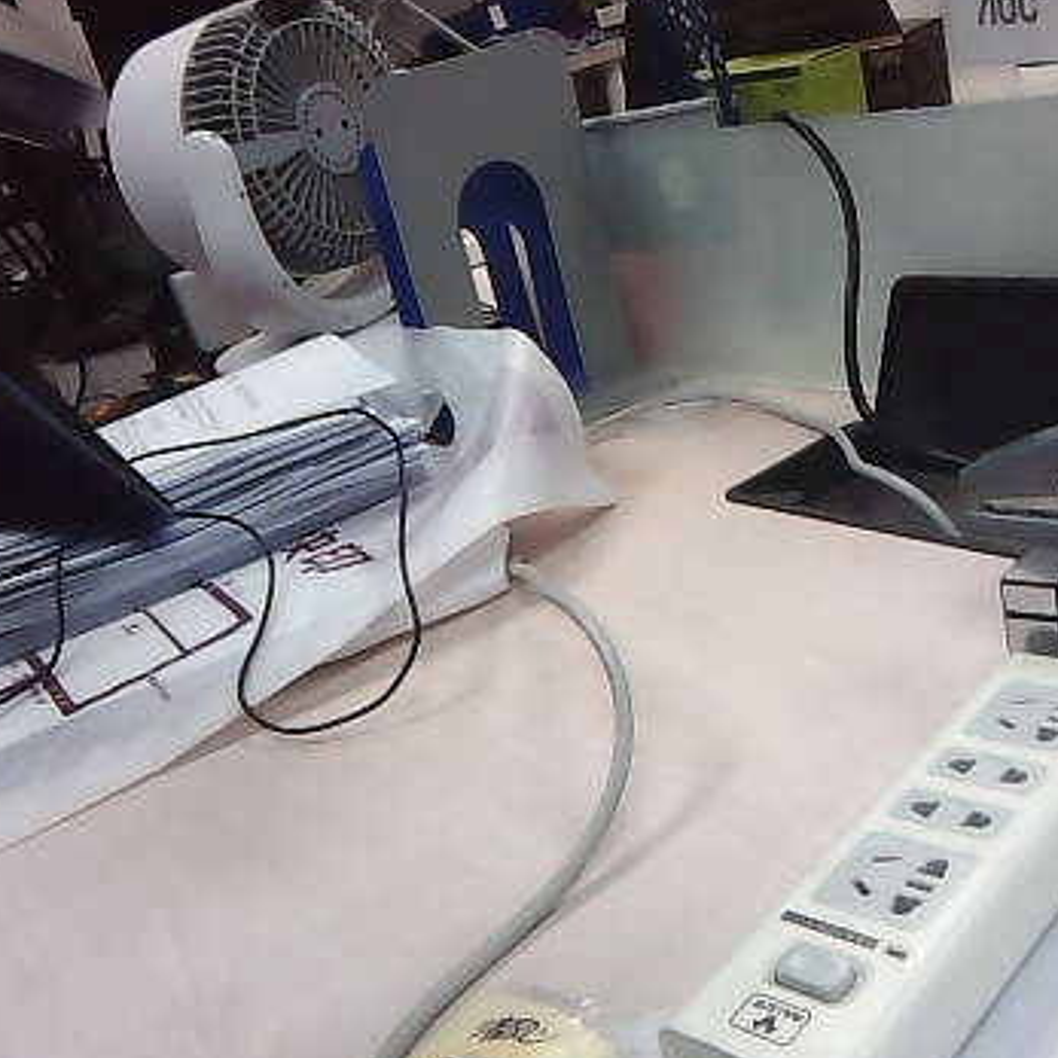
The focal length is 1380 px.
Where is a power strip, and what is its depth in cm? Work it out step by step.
Location: (833, 1019)
Opposite edges: (855, 828), (1013, 971)
Size in pixels = sqrt((1013 - 855)^2 + (971 - 828)^2) = 213 px
Actual size ≈ 5.7 cm
Depth = focal length * actual size / size in pixels = 1380 * 5.7 / 213 = 36.9 cm
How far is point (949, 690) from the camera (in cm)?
52.6
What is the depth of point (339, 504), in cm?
75.4
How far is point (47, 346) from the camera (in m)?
1.37
